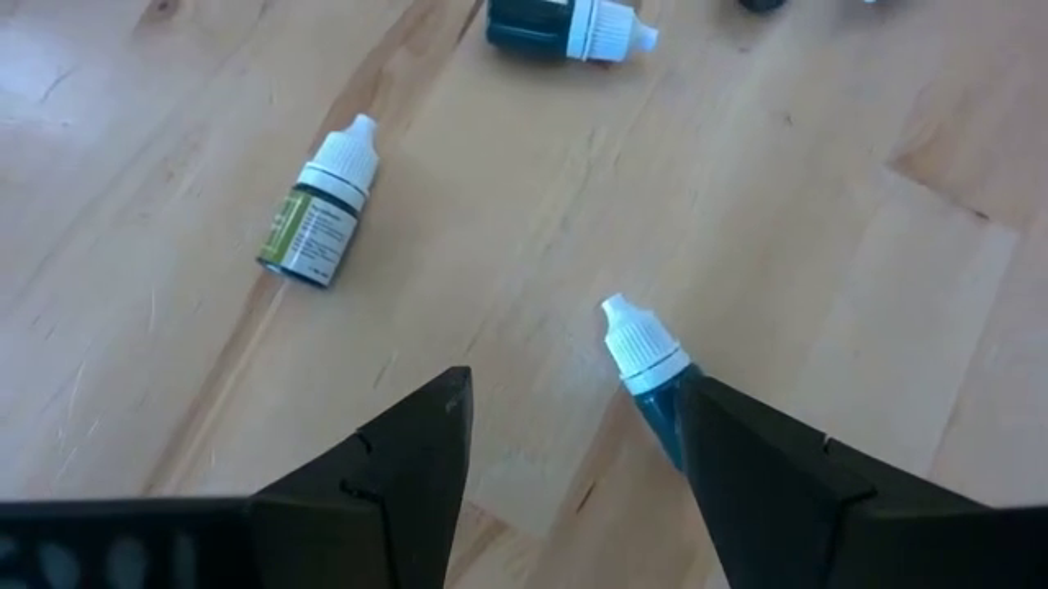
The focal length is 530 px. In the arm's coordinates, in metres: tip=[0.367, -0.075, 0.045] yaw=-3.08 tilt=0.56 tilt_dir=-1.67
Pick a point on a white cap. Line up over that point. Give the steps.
White cap: pixel (644, 354)
Spot straight below the gripper: (553, 396)
Error right in the image: about 0.021 m
Error up in the image: about 0.010 m
Image right, in the arm's axes = (cos(yaw), sin(yaw)) = (cos(-3.08), sin(-3.08)) = (-0.998, -0.062)
Image up, in the arm's axes = (-sin(yaw), cos(yaw)) = (0.062, -0.998)
Move = error right * image right + error up * image up = 0.021 * (-0.998, -0.062) + 0.010 * (0.062, -0.998) = (-0.020, -0.011) m
Goal = tip + move = (0.367, -0.075) + (-0.020, -0.011) = (0.347, -0.086) m
Distance to move = sqrt((-0.020)^2 + (-0.011)^2) = 0.023 m
Lined up already (within 0.02 m)? 0.023 >= 0.02, so no
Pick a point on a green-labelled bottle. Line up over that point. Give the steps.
Green-labelled bottle: pixel (316, 220)
Spot straight below the gripper: (553, 396)
Error right in the image: about -0.061 m
Error up in the image: about 0.043 m
Image right, in the arm's axes = (cos(yaw), sin(yaw)) = (cos(-3.08), sin(-3.08)) = (-0.998, -0.062)
Image up, in the arm's axes = (-sin(yaw), cos(yaw)) = (0.062, -0.998)
Move = error right * image right + error up * image up = -0.061 * (-0.998, -0.062) + 0.043 * (0.062, -0.998) = (0.064, -0.039) m
Goal = tip + move = (0.367, -0.075) + (0.064, -0.039) = (0.431, -0.114) m
Distance to move = sqrt(0.064^2 + (-0.039)^2) = 0.075 m
Lined up already (within 0.02 m)? 0.075 >= 0.02, so no
